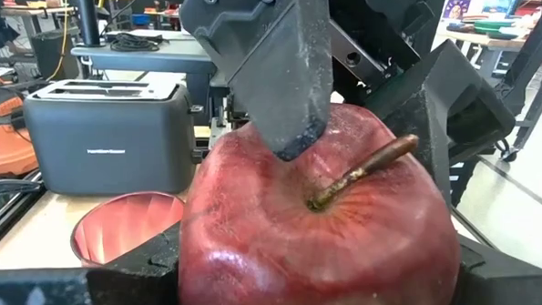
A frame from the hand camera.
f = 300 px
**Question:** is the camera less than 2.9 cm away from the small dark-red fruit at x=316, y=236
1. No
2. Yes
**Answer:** 1

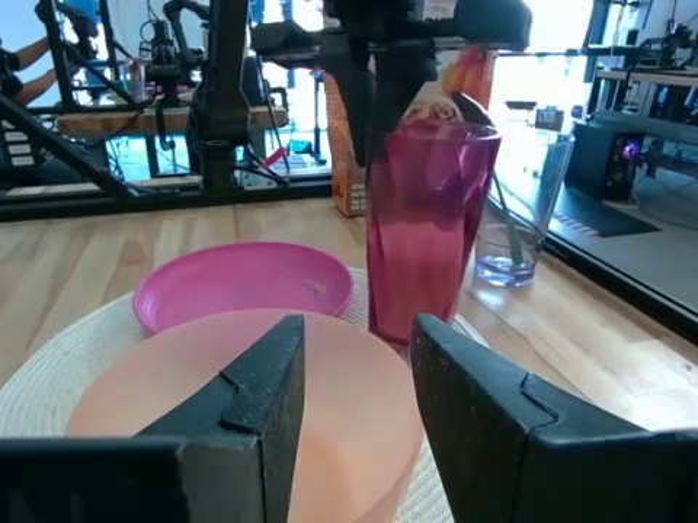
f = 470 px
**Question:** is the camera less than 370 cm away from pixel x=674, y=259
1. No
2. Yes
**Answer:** 2

